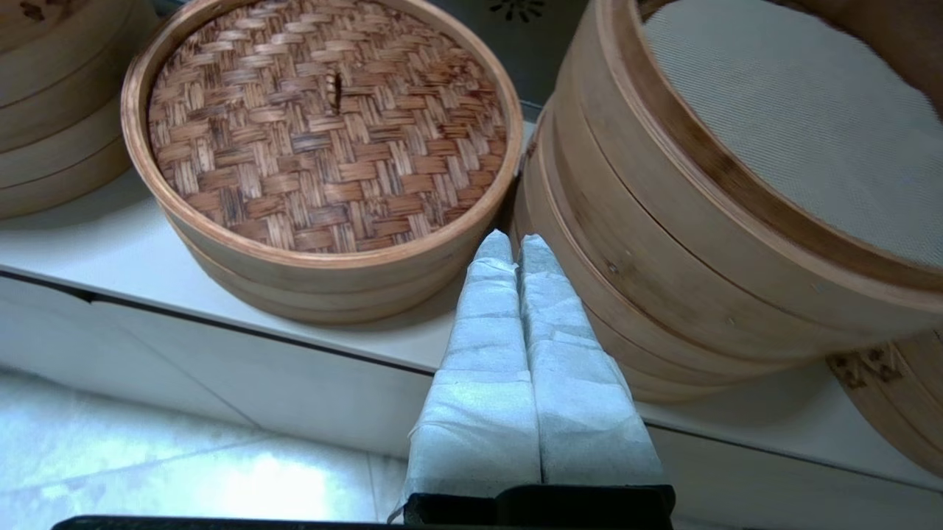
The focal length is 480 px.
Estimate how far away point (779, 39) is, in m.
0.297
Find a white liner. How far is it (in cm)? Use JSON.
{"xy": [796, 108], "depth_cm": 27.7}
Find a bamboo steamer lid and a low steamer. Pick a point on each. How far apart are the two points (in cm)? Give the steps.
Bamboo steamer lid: at (324, 125), depth ≈ 32.3 cm
Low steamer: at (324, 284), depth ≈ 29.9 cm
Offset across the image ≈ 10.7 cm
Depth offset = 32.3 - 29.9 = 2.4 cm
Distance = sqrt(offset across the image^2 + depth offset^2) = sqrt(10.7^2 + 2.4^2) = 11.0 cm
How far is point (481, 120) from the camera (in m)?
0.364
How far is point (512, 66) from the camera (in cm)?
54.4
